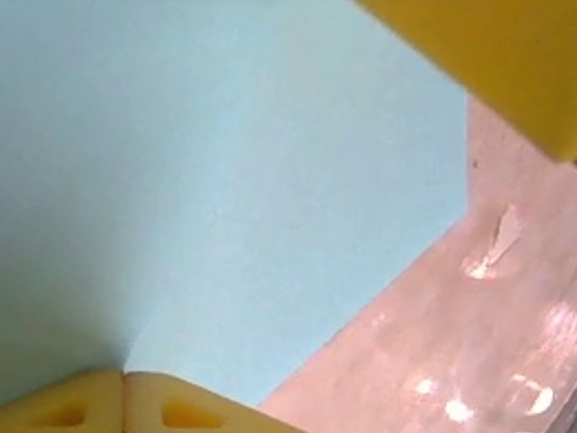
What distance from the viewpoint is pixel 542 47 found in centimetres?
7.2

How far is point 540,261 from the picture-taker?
215 mm

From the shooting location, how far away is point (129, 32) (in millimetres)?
77

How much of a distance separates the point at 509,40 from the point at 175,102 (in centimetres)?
3.2

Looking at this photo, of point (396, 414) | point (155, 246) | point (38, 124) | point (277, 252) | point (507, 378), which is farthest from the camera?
point (507, 378)

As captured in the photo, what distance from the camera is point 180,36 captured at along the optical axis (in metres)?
0.083

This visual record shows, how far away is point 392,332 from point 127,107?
0.087m

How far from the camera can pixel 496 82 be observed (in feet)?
0.250

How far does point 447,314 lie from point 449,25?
4.15 inches

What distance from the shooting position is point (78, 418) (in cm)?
8.3

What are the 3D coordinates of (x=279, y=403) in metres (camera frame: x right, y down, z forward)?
(-0.002, 0.026, 0.130)

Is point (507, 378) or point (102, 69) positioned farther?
point (507, 378)

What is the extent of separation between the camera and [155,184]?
3.49 inches

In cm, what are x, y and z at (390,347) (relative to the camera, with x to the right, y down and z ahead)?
(1.6, 2.2, 15.7)

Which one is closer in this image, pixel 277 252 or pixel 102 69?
pixel 102 69

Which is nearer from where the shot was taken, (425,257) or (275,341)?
(275,341)

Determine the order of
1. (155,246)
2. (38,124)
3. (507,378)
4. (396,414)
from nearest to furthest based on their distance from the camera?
(38,124) < (155,246) < (396,414) < (507,378)

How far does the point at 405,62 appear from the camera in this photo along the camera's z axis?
125mm

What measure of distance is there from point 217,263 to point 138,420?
0.087 ft

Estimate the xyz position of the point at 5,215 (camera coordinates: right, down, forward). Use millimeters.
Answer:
(-24, 0, 73)

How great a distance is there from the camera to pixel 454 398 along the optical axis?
0.645 ft

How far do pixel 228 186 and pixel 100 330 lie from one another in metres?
0.022
